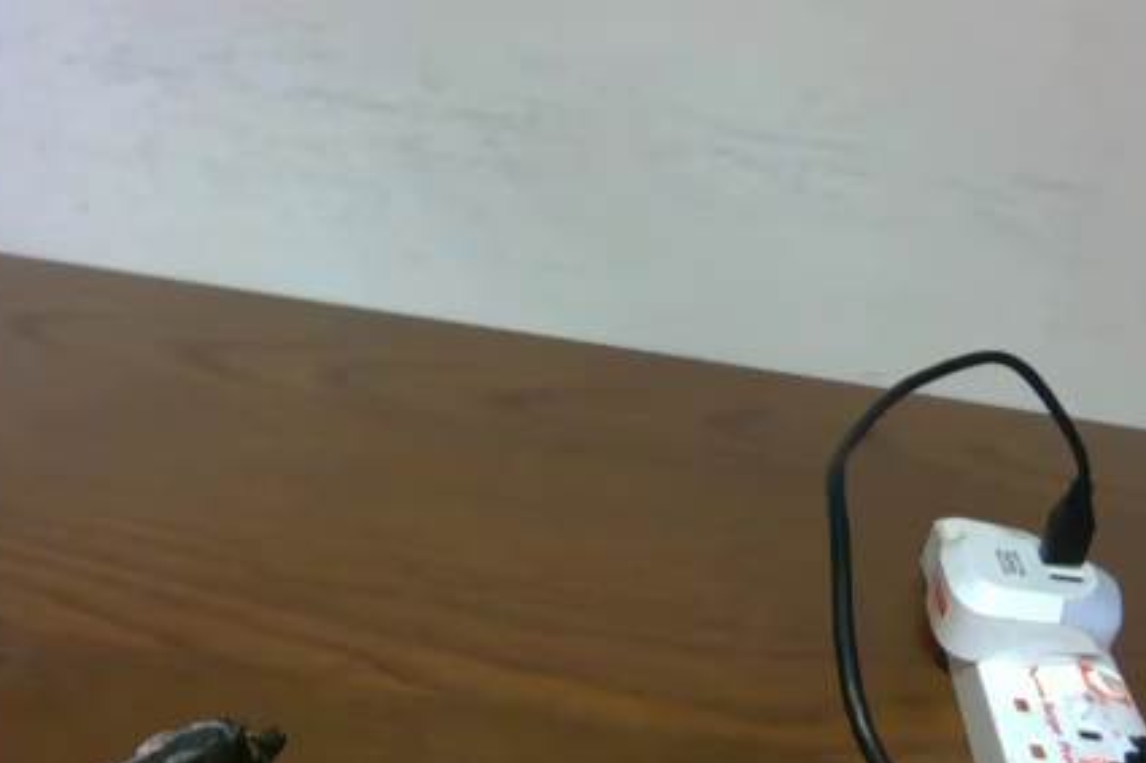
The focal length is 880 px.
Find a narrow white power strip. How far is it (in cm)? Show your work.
Pixel: (1026, 616)
Opposite edges: (974, 758), (1143, 724)
Apparent size = √((1143 − 974)² + (758 − 724)²) = 172 px
Actual size ≈ 6.4 cm
Distance = focal length × actual size ÷ apparent size = 880 × 6.4 ÷ 172 = 32.7 cm
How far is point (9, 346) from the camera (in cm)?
51.6
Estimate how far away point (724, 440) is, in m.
0.531
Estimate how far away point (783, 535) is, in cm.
44.8
